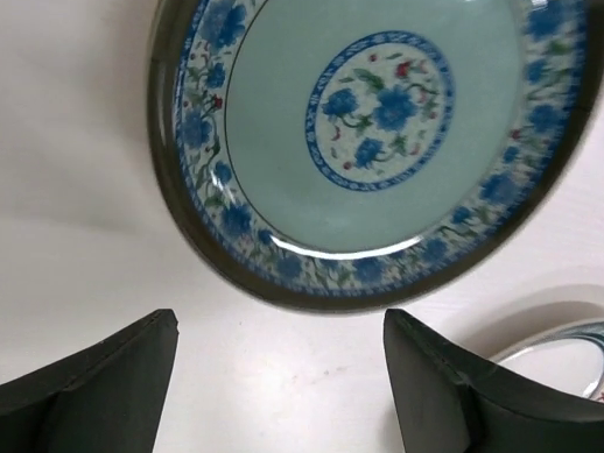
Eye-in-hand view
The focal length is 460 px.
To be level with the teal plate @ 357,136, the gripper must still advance 5.0 centimeters.
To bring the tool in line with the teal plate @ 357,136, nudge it right.
